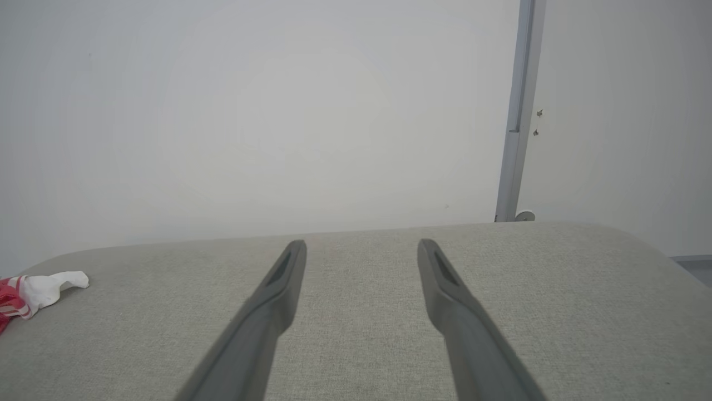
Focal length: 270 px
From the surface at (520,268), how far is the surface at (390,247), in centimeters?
Taking depth into account, the surface at (520,268) and the surface at (390,247) are 15.4 centimeters apart.
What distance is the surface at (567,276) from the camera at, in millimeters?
The camera sees the surface at (567,276) at a depth of 293 millimeters.
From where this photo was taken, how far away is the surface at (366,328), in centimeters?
The estimated depth of the surface at (366,328) from the camera is 25.9 centimeters.
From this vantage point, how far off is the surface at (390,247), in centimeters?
The distance from the camera to the surface at (390,247) is 37.0 centimeters.
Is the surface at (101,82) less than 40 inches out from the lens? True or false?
True.
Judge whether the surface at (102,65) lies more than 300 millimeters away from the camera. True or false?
True.
